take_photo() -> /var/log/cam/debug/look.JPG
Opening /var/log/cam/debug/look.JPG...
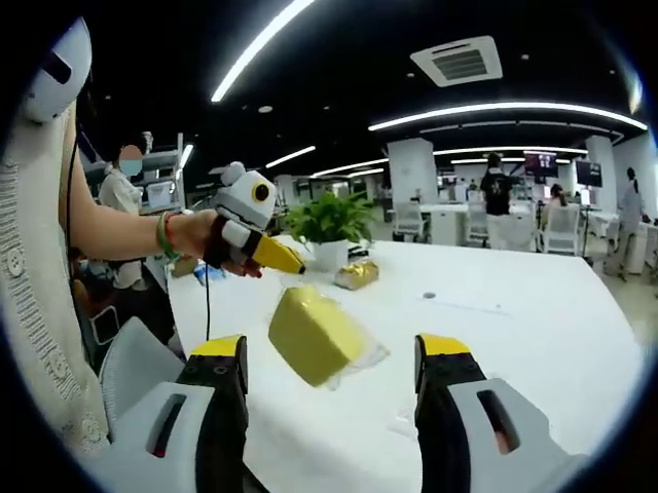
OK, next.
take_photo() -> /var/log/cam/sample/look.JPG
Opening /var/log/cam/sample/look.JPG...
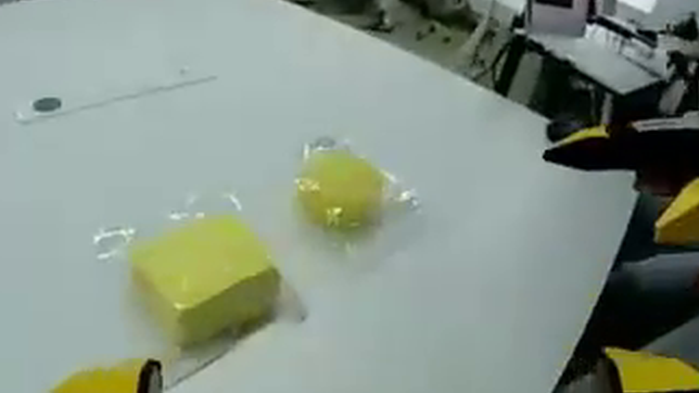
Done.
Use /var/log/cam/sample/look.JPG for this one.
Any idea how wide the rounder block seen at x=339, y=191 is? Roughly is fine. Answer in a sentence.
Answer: The width of the rounder block seen at x=339, y=191 is 8 centimetres.
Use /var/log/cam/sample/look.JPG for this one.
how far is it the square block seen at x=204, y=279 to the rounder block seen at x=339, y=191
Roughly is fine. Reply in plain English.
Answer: Straight-line distance, the square block seen at x=204, y=279 to the rounder block seen at x=339, y=191: 16 centimetres.
